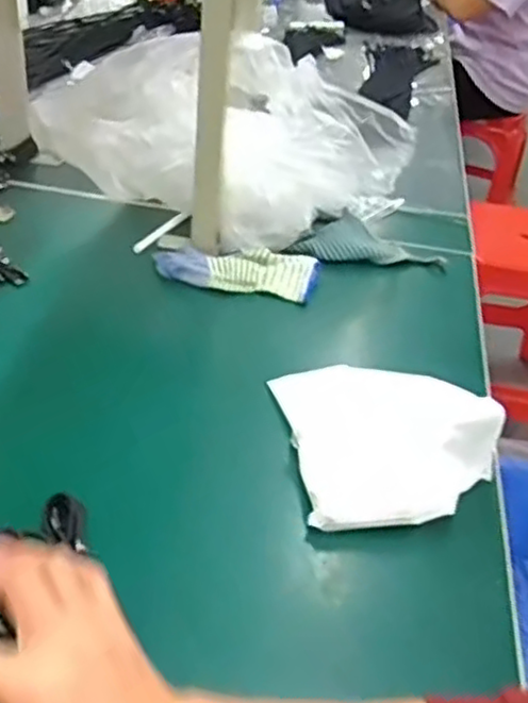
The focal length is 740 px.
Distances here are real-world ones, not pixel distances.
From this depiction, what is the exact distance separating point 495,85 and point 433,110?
97.2 centimetres

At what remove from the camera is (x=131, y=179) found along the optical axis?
2.872 feet

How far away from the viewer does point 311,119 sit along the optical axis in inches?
33.51

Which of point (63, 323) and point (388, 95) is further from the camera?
point (388, 95)

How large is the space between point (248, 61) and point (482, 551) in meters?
0.645

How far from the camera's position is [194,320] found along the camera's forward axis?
0.815m

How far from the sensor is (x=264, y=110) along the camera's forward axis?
37.08 inches

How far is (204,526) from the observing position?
0.645 m

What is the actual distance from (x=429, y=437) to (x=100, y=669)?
33.8 centimetres

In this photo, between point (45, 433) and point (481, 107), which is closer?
point (45, 433)

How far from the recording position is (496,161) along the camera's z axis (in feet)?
8.214

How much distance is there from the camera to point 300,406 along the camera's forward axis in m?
0.687

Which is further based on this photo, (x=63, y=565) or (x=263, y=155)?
(x=263, y=155)

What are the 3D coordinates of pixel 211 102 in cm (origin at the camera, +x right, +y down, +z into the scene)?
(-5.8, -27.3, 79.6)

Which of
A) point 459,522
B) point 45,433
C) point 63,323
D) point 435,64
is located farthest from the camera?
point 435,64

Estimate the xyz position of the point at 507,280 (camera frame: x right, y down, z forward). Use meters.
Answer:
(0.564, -0.168, 1.748)

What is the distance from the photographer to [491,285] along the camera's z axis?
1.784 m

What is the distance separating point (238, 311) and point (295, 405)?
7.03 inches

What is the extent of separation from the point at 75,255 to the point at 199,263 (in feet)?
0.506

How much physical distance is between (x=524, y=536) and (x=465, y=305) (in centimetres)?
80.4

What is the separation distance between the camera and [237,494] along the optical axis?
0.660m

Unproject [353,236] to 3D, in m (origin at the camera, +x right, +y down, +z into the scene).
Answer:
(0.114, -0.147, 0.943)

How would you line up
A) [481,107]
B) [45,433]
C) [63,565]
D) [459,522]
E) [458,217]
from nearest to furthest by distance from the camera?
[63,565]
[459,522]
[45,433]
[458,217]
[481,107]
